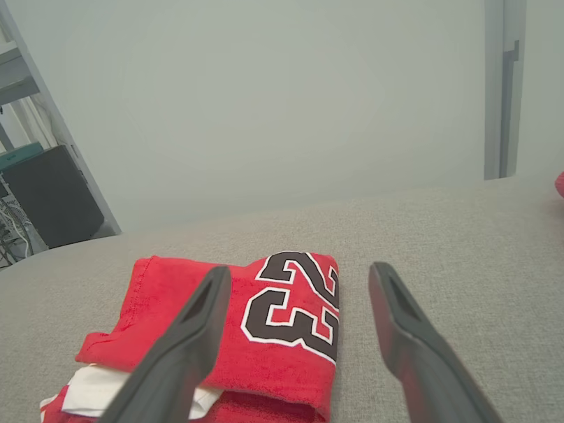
For the garment at [268, 362] and the spot at pixel [55, 313], which is farther from the camera? Answer in a sentence.
Answer:
It's the spot at pixel [55, 313].
Determine the distance from the spot at pixel [442, 398] to the garment at [268, 362]. Answer in a sentence.
Answer:
It's about 15.7cm.
Is it the spot at pixel [560, 233] or the spot at pixel [539, 24] that's farther from the camera? Tell me briefly.
Answer:
Looks like the spot at pixel [539, 24].
